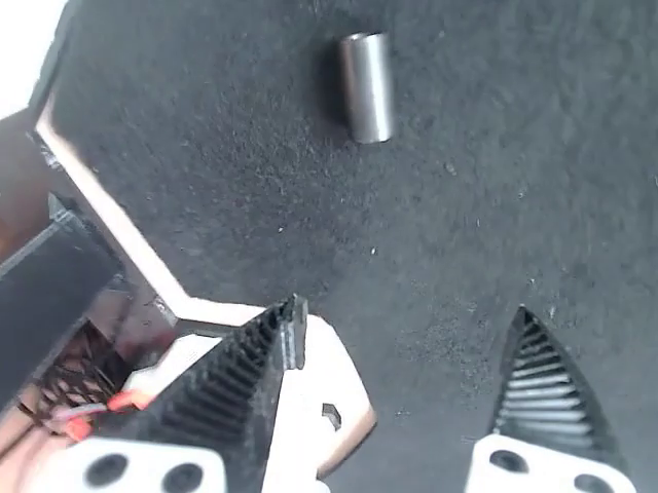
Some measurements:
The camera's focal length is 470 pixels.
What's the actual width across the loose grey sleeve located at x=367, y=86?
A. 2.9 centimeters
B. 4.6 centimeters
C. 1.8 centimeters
C.
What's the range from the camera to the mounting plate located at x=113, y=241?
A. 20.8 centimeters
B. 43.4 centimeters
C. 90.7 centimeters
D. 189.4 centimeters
A.
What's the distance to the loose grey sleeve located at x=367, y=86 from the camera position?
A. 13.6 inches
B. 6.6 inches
B.
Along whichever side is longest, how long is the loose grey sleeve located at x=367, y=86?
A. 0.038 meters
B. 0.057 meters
A.
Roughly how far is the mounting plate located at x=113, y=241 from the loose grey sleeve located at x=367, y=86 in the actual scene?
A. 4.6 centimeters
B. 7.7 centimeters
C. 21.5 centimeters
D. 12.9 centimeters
D.
